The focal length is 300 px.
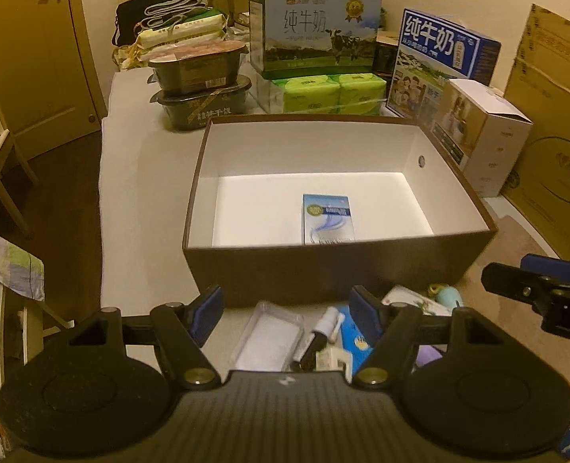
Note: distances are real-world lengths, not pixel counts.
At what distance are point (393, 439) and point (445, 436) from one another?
10 millimetres

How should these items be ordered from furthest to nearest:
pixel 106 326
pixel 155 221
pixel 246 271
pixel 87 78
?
pixel 87 78, pixel 155 221, pixel 246 271, pixel 106 326

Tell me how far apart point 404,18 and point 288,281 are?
0.642 metres

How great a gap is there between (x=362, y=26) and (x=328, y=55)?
4.32 inches

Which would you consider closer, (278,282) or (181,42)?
(278,282)

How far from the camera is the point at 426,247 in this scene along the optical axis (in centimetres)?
28.1

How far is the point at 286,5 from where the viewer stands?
1.467ft

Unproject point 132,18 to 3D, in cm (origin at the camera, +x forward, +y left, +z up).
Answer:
(100.7, 73.9, 101.6)

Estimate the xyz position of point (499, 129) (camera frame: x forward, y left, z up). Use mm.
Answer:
(366, -349, 162)

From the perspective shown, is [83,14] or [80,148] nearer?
[83,14]

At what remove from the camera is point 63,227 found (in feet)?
3.334

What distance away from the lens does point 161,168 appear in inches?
20.20

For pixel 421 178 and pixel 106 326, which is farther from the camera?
pixel 421 178

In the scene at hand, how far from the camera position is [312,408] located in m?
0.052

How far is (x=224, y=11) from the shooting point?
110.0cm

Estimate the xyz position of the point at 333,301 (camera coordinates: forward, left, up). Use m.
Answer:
(0.347, -0.058, -0.085)

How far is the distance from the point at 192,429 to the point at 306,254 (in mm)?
225

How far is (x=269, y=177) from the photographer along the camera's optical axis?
49.4cm

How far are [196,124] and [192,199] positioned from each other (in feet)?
1.201

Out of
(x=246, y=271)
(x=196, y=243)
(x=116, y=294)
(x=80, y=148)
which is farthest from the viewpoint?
(x=80, y=148)

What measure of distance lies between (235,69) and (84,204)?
3.252ft

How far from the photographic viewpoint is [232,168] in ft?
1.580

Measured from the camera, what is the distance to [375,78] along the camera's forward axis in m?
0.607
